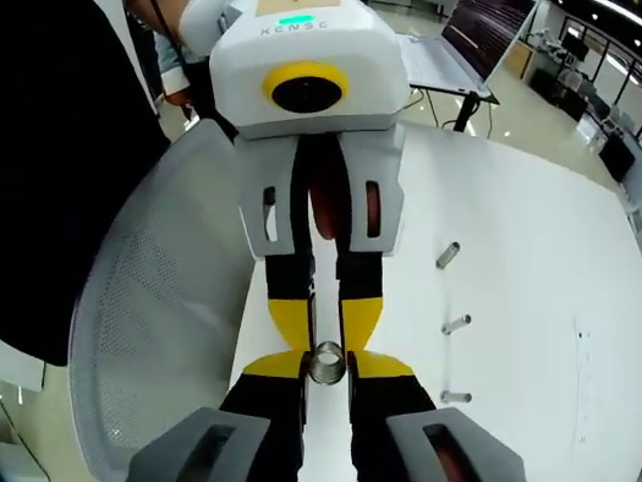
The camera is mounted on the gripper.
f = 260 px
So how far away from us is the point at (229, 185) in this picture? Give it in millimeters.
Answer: 332 millimeters
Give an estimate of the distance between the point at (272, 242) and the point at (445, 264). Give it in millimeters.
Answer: 288 millimeters
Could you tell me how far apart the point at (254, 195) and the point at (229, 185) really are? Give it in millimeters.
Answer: 235 millimeters
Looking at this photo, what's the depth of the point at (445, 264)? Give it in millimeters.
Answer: 331 millimeters
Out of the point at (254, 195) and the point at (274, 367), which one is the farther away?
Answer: the point at (254, 195)
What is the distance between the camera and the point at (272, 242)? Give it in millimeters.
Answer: 124 millimeters
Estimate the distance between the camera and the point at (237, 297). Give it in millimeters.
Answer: 367 millimeters
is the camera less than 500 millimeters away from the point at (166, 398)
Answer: yes
